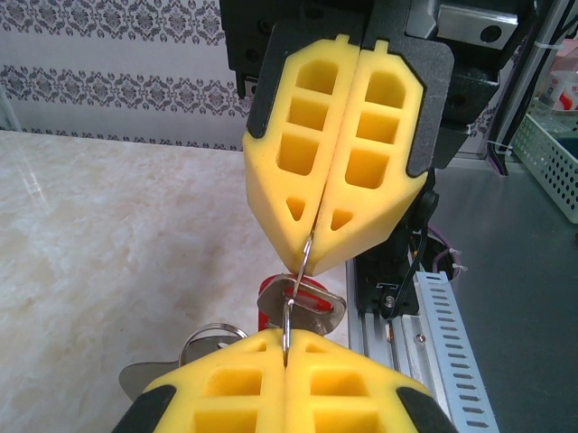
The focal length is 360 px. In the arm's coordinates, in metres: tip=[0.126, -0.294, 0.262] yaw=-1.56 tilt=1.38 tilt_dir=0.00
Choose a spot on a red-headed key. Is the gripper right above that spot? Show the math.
Red-headed key: pixel (302, 302)
Going straight down, the gripper lands: below the picture
Offset right in the picture ≈ 0.004 m
Offset up in the picture ≈ 0.011 m
Picture right, in the arm's axes = (cos(yaw), sin(yaw)) = (cos(-1.56), sin(-1.56)) = (0.011, -1.000)
Picture up, in the arm's axes = (-sin(yaw), cos(yaw)) = (1.000, 0.011)
Move = offset right × picture right + offset up × picture up = 0.004 × (0.011, -1.000) + 0.011 × (1.000, 0.011) = (0.011, -0.004) m
New position = tip + move = (0.126, -0.294) + (0.011, -0.004) = (0.137, -0.298) m
Length of the move = √(0.011² + (-0.004)²) = 0.012 m
Lined up (within 0.02 m)? 0.012 < 0.02, so yes
